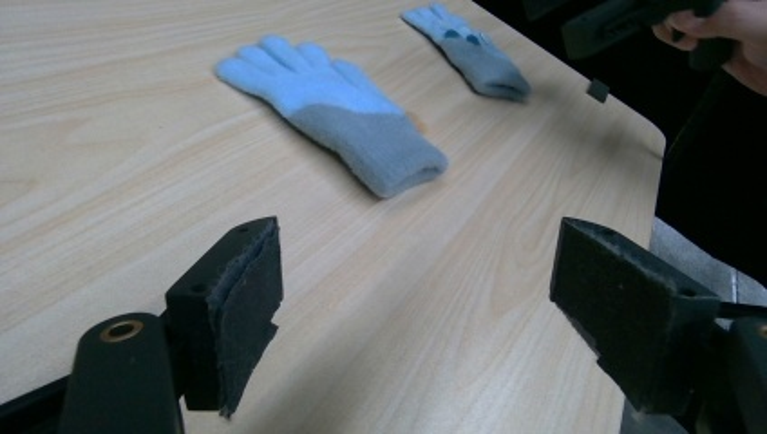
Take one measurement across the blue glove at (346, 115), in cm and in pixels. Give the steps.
True span ≈ 13.4 cm
Opposite edges: (252, 45), (432, 179)
Apparent span = √((432 − 252)² + (179 − 45)²) = 224 px
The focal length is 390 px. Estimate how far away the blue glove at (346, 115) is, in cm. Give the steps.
Distance = focal length × true span ÷ apparent span = 390 × 13.4 ÷ 224 = 23.3 cm
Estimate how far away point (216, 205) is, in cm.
16.3
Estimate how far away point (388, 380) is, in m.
0.144
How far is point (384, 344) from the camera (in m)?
0.152
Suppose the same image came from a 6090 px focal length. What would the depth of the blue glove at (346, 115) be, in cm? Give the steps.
Distance = focal length × true span ÷ apparent span = 6090 × 13.4 ÷ 224 = 364.3 cm
